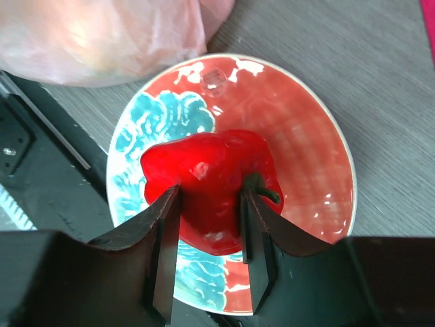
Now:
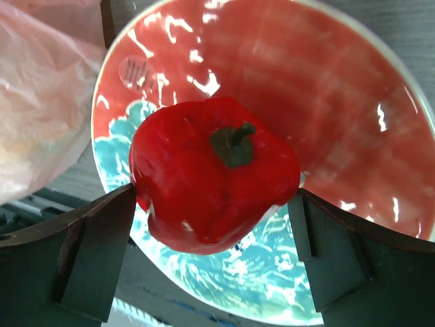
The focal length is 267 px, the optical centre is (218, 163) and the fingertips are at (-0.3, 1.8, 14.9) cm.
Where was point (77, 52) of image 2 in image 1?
[198, 43]
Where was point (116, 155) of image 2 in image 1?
[146, 112]
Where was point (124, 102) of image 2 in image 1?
[187, 87]
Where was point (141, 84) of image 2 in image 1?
[209, 87]
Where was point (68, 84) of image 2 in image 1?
[170, 52]
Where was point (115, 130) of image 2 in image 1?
[163, 98]
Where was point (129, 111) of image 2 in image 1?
[185, 96]
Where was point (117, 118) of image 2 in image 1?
[172, 93]
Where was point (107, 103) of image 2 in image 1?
[176, 79]
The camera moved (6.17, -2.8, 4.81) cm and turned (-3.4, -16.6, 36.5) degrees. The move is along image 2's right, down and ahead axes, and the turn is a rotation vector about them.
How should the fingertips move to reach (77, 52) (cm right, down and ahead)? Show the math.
Match in image 1: (198, 43)
Lens distortion: small
Without the rotation = (198, 43) rotated by (3.4, 16.6, -36.5) degrees = (198, 39)
Shift in x = 198 − 77 = 121 px
Pixels from centre = 198 − 218 = -20 px
Depth = (focal length × move right − pixels from centre × move ahead) ÷ shift = (267 × 6.17 − (-20) × 4.81) ÷ 121 = (1647.39 − (-96.2)) ÷ 121 = 1743.59 ÷ 121 = 14.4 cm
Right of the camera ≈ -7.7 cm
Down from the camera ≈ -6.1 cm
From the fingertips = (right, down, depth) − fingertips = (-7.7, -6.1, 14.4) − (-0.3, 1.8, 14.9) = (-7.4, -7.9, -0.5) cm
If I closed now, would that point be between the fingertips? no
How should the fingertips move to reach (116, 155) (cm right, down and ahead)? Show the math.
Match in image 1: (146, 112)
Lens distortion: small
Without the rotation = (146, 112) rotated by (3.4, 16.6, -36.5) degrees = (200, 127)
Shift in x = 200 − 116 = 84 px
Pixels from centre = 200 − 218 = -18 px
Depth = (focal length × move right − pixels from centre × move ahead) ÷ shift = (267 × 6.17 − (-18) × 4.81) ÷ 84 = (1647.39 − (-86.58)) ÷ 84 = 1733.97 ÷ 84 = 20.6 cm
Right of the camera = (x − centre x) × depth ÷ focal length = (116 − 218) × 20.6 ÷ 267 = -7.9 cm
Down from the camera = (y − centre y) × depth ÷ focal length = (155 − 163) × 20.6 ÷ 267 = -0.6 cm
From the fingertips = (right, down, depth) − fingertips = (-7.9, -0.6, 20.6) − (-0.3, 1.8, 14.9) = (-7.6, -2.4, 5.7) cm
If I closed now, would that point be between the fingertips? no
